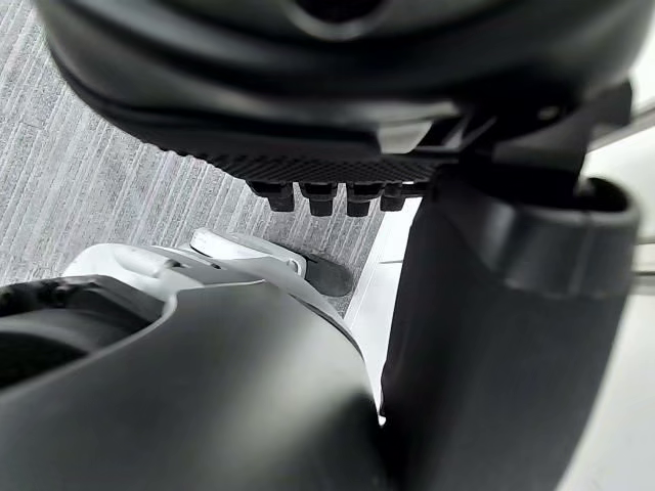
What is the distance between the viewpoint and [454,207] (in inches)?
2.19

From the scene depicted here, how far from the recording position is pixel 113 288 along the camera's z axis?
3.31 inches

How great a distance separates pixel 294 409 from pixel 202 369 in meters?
0.02

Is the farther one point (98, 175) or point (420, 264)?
point (98, 175)

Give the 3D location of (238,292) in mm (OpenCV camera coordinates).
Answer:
(-31, 10, 93)

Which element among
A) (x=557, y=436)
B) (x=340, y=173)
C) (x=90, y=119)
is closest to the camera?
(x=557, y=436)

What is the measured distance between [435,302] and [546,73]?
1.59 inches

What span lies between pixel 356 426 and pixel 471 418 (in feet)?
0.09

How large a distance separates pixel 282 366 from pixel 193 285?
5.1 cm

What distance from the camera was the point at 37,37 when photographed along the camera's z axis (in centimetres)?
56.5

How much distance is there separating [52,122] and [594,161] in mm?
822

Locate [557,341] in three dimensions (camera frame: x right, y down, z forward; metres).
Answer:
(0.036, 0.014, 0.052)

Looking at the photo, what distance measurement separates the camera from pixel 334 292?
2.061ft

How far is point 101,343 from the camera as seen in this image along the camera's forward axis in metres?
0.06

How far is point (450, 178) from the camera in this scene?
57 millimetres

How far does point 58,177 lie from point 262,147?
738 mm

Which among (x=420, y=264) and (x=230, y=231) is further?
(x=230, y=231)

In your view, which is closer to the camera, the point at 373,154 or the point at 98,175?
the point at 373,154

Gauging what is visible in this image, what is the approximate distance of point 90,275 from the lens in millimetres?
85

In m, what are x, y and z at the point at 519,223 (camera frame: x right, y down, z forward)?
(0.027, -0.006, 0.047)

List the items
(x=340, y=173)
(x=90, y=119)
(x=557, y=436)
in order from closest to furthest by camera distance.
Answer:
(x=557, y=436) < (x=340, y=173) < (x=90, y=119)

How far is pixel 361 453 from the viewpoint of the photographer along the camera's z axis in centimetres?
6.9

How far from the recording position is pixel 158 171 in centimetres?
58.4
